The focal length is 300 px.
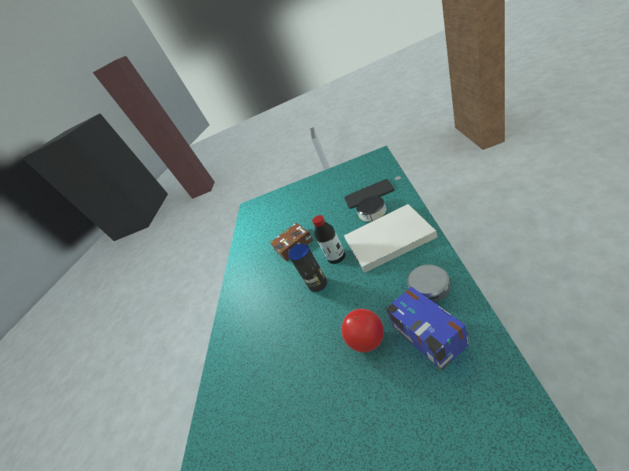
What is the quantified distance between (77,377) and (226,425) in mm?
1918

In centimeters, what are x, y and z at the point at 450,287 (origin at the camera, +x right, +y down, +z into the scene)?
(29.1, 11.2, 64.9)

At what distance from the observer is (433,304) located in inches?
21.93

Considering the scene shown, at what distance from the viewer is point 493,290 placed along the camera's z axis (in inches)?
51.07

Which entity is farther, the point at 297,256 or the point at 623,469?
the point at 623,469

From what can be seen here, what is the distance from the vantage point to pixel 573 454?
1.325 ft

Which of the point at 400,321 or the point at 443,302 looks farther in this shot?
the point at 443,302

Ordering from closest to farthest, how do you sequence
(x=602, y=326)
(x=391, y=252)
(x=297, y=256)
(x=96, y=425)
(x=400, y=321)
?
(x=400, y=321), (x=297, y=256), (x=391, y=252), (x=602, y=326), (x=96, y=425)

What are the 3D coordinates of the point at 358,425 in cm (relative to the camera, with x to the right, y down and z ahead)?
(7.7, 33.0, 52.6)

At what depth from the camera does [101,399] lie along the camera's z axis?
5.594ft

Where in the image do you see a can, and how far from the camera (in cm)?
(307,267), 72.3 cm

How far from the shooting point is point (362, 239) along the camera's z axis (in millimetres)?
826

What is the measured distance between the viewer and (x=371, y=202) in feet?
3.003

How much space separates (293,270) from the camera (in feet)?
2.887

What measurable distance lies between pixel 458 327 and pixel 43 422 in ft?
7.766

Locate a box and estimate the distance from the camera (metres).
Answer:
(428, 327), 0.530 metres

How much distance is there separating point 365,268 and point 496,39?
1.650 m

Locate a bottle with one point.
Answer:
(328, 240)

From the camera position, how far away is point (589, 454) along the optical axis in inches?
33.42

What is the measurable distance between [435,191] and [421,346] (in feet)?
5.057
